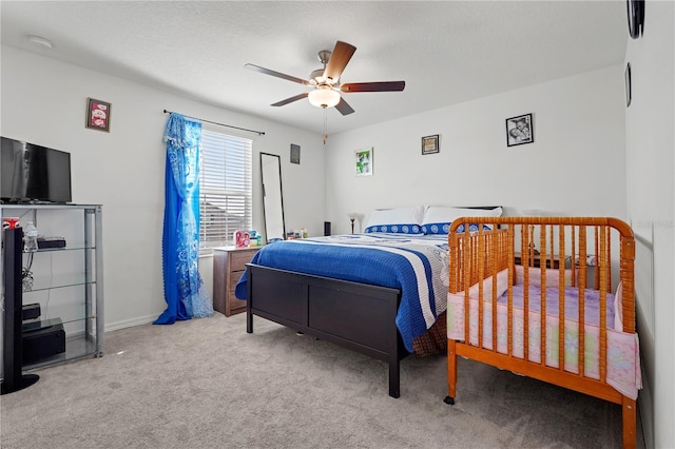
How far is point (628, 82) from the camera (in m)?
2.430
